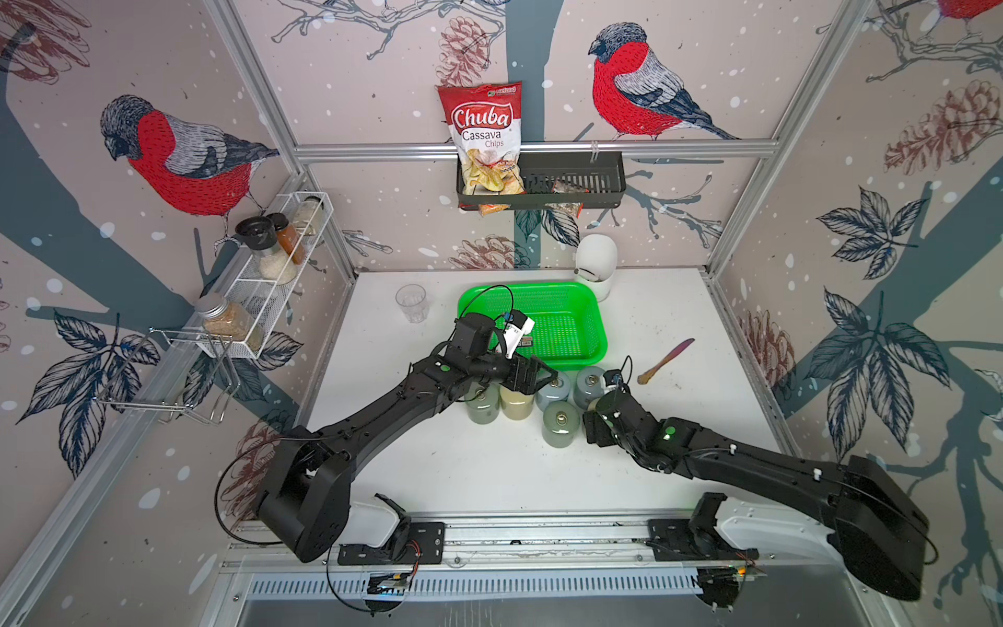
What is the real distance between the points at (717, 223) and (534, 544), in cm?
102.3
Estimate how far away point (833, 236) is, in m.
0.800
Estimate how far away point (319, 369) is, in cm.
106.3
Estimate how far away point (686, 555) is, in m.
0.724
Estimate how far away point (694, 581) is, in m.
0.708
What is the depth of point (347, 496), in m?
0.438
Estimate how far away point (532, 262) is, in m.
1.261
